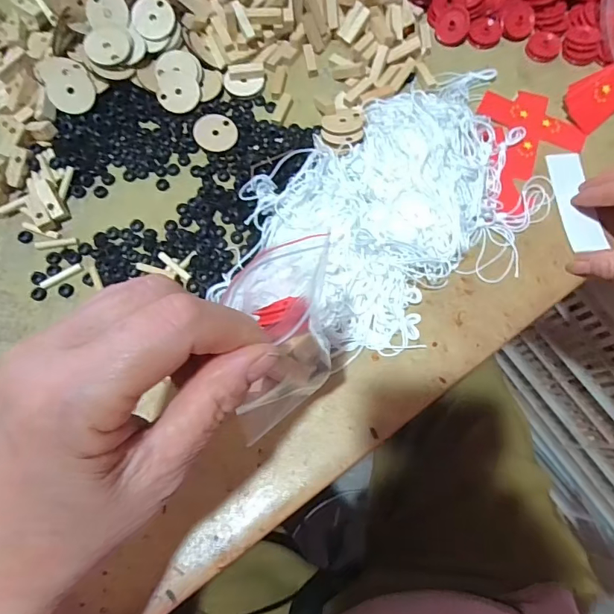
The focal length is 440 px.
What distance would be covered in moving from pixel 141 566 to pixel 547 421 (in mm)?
590

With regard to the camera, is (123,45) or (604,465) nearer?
(123,45)

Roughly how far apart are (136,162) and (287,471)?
26.9 cm

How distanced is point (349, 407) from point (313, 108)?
25.4 centimetres

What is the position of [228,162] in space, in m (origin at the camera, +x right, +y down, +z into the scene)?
(-0.064, -0.118, 0.359)

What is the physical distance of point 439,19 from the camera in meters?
0.392

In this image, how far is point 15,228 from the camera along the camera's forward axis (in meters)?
0.341

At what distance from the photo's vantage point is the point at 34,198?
0.337 metres

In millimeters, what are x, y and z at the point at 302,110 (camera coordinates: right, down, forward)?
(-4, -169, 376)

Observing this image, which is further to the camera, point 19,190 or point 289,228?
point 19,190

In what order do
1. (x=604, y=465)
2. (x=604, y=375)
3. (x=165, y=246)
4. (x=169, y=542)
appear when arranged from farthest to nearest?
(x=604, y=465)
(x=604, y=375)
(x=165, y=246)
(x=169, y=542)

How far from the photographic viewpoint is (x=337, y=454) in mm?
286

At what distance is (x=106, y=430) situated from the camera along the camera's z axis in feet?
0.435

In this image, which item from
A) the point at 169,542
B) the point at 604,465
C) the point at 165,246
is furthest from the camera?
the point at 604,465

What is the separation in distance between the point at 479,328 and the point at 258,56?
297 millimetres

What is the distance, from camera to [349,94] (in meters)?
0.372

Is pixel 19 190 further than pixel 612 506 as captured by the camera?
No

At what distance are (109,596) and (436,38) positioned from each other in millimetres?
496

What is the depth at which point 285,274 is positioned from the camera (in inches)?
11.79

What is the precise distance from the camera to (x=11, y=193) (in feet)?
1.141

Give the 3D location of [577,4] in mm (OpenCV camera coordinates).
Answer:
(243, -272, 393)

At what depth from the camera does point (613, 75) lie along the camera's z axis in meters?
0.362

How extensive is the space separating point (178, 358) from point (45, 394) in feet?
0.123
